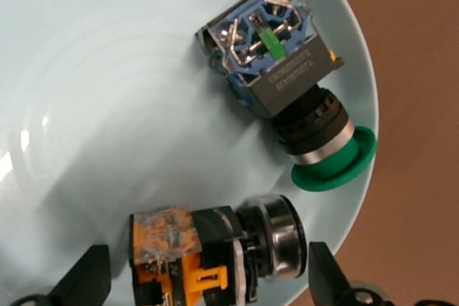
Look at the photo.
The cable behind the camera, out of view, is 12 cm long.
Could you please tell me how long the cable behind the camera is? It is 12 cm long.
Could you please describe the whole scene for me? Two push-button switch parts lie on a pale, round plate that rests on a brown surface. One has a green button cap with a blue and dark grey body, while the other has orange and black parts with a metallic ring. Dark gripper fingers are visible along the bottom edge of the photo.
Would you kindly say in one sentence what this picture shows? It shows two electrical push-button switches on a pale plate, with the dark fingers of a gripper at the bottom edge.
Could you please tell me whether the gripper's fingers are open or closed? The gripper's fingers are open.
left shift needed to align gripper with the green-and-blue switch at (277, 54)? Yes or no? No
